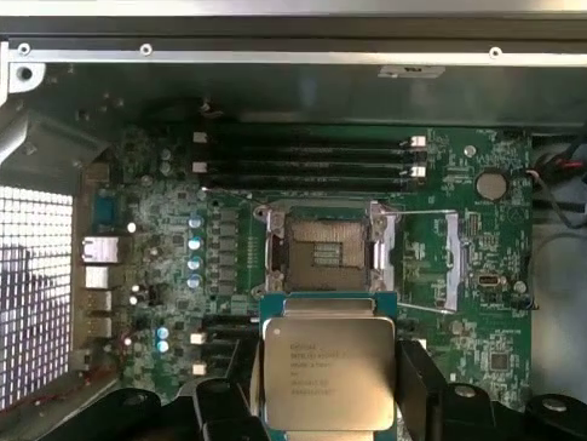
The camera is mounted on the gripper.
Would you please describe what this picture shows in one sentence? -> A black gripper holds a square, metal-topped processor in front of an empty socket on a green motherboard inside a metal computer case.
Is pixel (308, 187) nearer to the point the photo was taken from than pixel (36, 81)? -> nope
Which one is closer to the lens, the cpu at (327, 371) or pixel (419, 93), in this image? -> The cpu at (327, 371) sits closer.
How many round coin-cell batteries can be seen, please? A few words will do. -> Just one
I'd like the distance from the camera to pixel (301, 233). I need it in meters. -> Around 0.336 m.
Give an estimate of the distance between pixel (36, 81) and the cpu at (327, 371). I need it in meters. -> About 0.163 m.
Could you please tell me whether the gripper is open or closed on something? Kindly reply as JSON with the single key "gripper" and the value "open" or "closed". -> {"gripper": "closed"}
